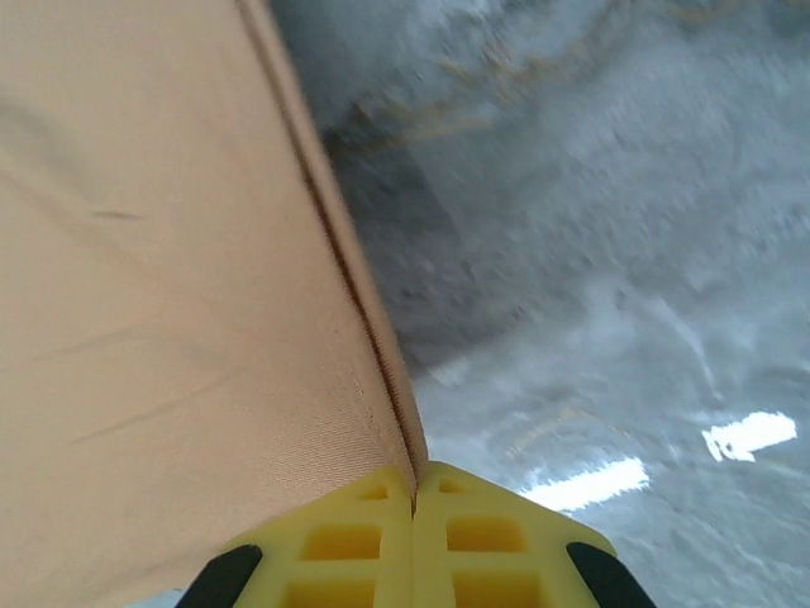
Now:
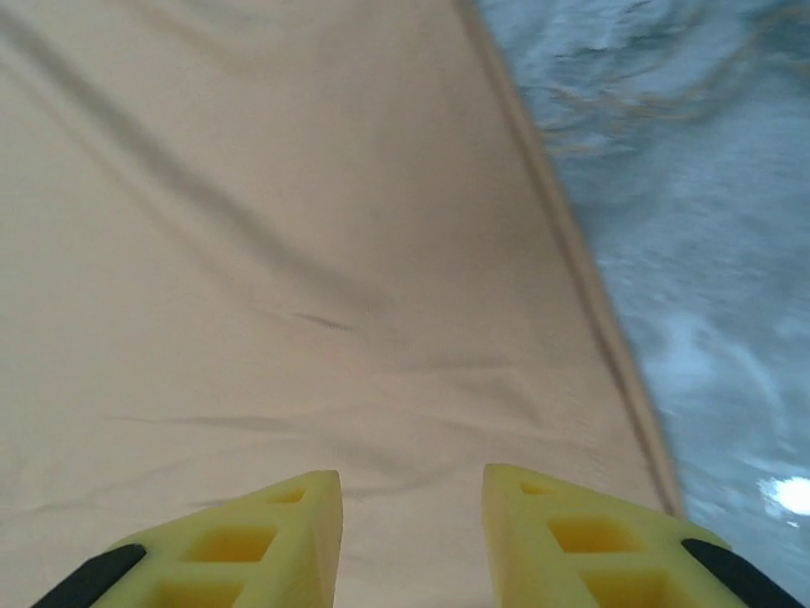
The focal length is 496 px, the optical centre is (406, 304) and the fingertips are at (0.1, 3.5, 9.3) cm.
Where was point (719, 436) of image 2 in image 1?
[650, 395]
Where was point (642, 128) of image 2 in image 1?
[531, 93]
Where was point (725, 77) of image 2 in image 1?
[605, 30]
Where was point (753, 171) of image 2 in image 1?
[645, 121]
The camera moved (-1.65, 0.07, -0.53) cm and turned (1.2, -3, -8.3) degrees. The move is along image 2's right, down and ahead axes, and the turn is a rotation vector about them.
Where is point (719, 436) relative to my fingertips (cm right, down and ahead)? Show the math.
Same point in image 1: (650, 395)
Lens distortion: small
Without the rotation = (650, 395) rotated by (-1.2, 3, 8.3) degrees = (667, 446)
Parallax in x = 667 − 719 = -52 px
Pixels from centre = 667 − 406 = 261 px
Depth = (focal length × move right − pixels from centre × move ahead) / parallax = (496 × (-1.65) − 261 × (-0.53)) / (-52) = (-818.4 − (-138.33)) / (-52) = -680.07 / (-52) = 13.1 cm
Right of the camera = (x − centre x) × depth / focal length = (719 − 406) × 13.1 / 496 = 8.3 cm
Down from the camera = (y − centre y) × depth / focal length = (436 − 304) × 13.1 / 496 = 3.5 cm
From the fingertips = (right, down, depth) − fingertips = (8.3, 3.5, 13.1) − (0.1, 3.5, 9.3) = (8.2, 0.0, 3.8) cm
Would the fingertips close on that exact spot? no
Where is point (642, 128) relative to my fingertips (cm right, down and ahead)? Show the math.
Same point in image 1: (531, 93)
Lens distortion: small
Without the rotation = (531, 93) rotated by (-1.2, 3, 8.3) degrees = (587, 124)
Parallax in x = 587 − 642 = -55 px
Pixels from centre = 587 − 406 = 181 px
Depth = (focal length × move right − pixels from centre × move ahead) / parallax = (496 × (-1.65) − 181 × (-0.53)) / (-55) = (-818.4 − (-95.93)) / (-55) = -722.47 / (-55) = 13.1 cm
Right of the camera = (x − centre x) × depth / focal length = (642 − 406) × 13.1 / 496 = 6.2 cm
Down from the camera = (y − centre y) × depth / focal length = (128 − 304) × 13.1 / 496 = -4.6 cm
From the fingertips = (right, down, depth) − fingertips = (6.2, -4.6, 13.1) − (0.1, 3.5, 9.3) = (6.1, -8.1, 3.8) cm
Would the fingertips close on that exact spot? no
